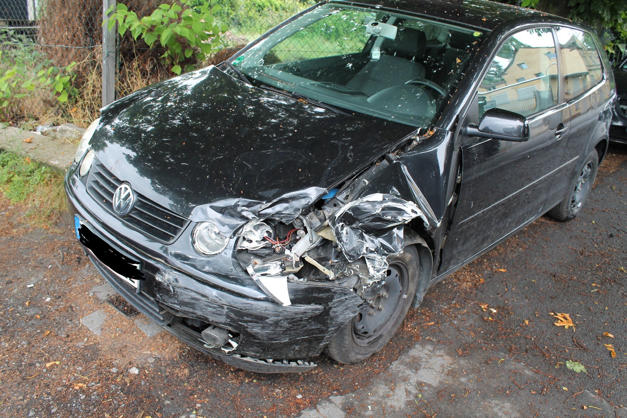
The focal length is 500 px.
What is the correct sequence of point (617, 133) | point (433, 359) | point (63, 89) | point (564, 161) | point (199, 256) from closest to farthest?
point (199, 256), point (433, 359), point (564, 161), point (63, 89), point (617, 133)

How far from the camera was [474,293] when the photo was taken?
3723mm

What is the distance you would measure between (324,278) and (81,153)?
1.69 m

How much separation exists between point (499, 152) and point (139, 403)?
245 cm

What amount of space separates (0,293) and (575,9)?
7315 millimetres

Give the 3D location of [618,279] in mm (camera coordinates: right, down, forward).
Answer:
(2505, 580, 4121)

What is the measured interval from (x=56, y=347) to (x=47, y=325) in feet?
0.74

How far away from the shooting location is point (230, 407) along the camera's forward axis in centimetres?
245

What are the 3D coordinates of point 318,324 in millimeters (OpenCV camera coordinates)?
(24, 544, 2357)

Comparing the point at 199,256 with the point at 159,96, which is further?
the point at 159,96

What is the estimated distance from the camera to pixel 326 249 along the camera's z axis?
7.81 feet

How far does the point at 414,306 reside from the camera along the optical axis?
3.11 meters

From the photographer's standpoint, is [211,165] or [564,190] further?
[564,190]

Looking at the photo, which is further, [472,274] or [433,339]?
[472,274]

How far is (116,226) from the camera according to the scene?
243cm

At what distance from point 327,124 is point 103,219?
1.28 metres

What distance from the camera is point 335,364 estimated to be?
284 centimetres

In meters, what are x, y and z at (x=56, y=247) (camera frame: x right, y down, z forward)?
(-1.81, 0.27, 3.53)

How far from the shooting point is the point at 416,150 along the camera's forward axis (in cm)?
264

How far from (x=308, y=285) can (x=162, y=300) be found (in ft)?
2.22

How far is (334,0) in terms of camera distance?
385 centimetres

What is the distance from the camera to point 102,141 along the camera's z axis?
2781mm

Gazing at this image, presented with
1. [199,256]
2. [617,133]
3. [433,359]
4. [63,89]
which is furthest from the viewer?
[617,133]
